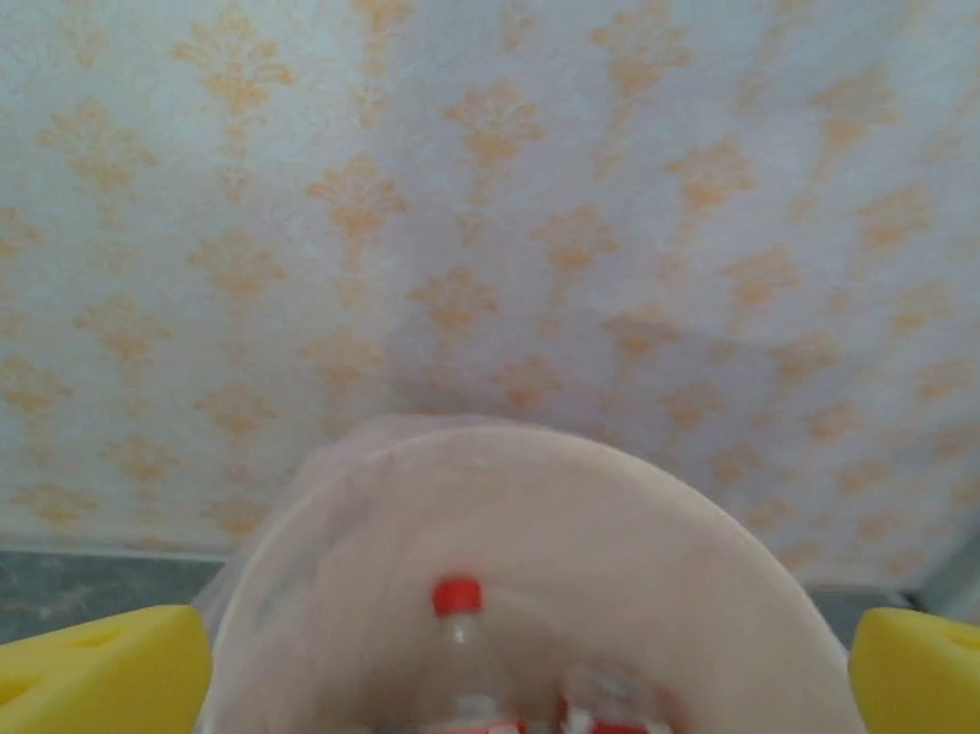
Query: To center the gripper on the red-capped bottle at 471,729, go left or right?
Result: left
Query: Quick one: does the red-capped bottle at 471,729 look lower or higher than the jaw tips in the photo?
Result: lower
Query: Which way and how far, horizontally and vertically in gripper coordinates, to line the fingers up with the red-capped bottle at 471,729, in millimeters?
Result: 30 to the left; 238 down
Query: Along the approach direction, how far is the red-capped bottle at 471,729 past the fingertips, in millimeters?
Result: 163
